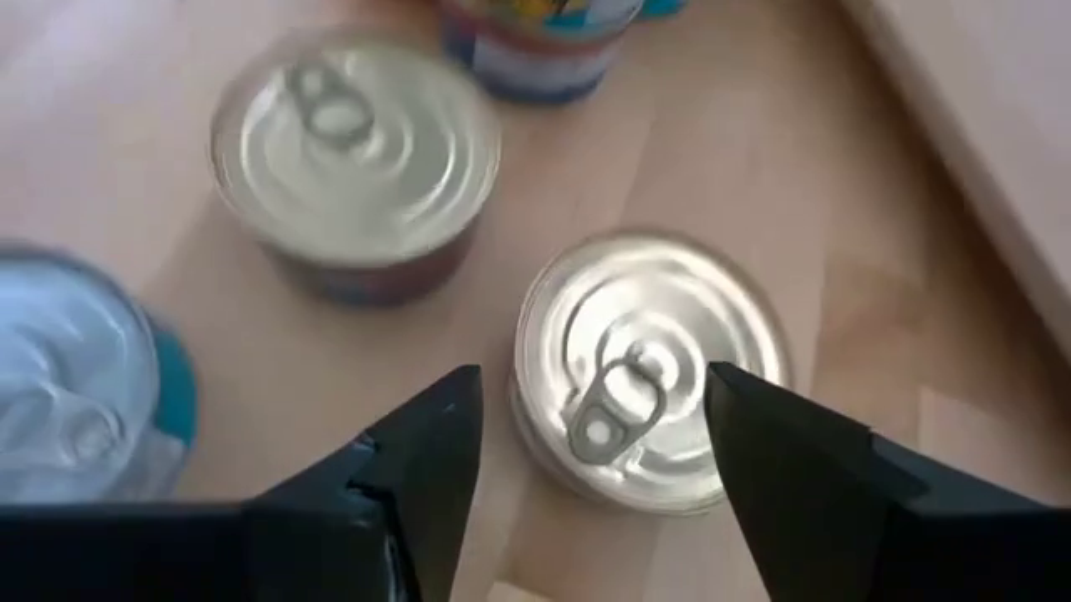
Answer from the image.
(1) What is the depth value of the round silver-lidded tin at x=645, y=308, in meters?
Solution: I'd estimate 0.163 m.
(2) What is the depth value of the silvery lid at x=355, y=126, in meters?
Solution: I'd estimate 0.171 m.
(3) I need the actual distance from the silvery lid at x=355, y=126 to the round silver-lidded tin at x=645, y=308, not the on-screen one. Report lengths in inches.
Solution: Roughly 4.2 in.
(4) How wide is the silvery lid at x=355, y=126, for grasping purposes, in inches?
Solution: I'd estimate 3.3 in.
